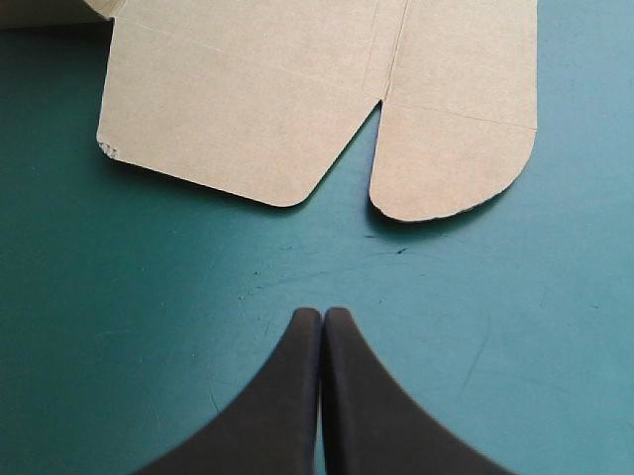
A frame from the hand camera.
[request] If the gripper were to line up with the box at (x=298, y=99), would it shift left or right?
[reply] The box at (x=298, y=99)? left.
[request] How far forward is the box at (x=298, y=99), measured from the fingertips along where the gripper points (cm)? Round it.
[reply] Approximately 22 centimeters.
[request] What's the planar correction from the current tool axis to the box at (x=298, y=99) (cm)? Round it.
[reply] It's 1 centimeter to the left and 3 centimeters up in the gripper's frame.
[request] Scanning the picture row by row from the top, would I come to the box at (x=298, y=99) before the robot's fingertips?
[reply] Yes.
